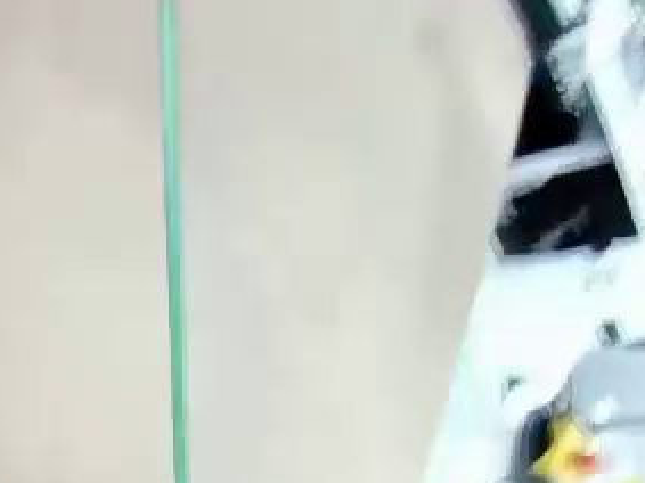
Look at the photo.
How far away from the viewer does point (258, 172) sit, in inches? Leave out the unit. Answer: 17.8
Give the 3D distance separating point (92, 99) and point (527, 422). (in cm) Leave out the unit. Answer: 84.6
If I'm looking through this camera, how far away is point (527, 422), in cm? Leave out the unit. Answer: 105.3
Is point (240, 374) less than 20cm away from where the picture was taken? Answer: No
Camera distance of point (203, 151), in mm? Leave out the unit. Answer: 415
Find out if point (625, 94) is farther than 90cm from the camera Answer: Yes
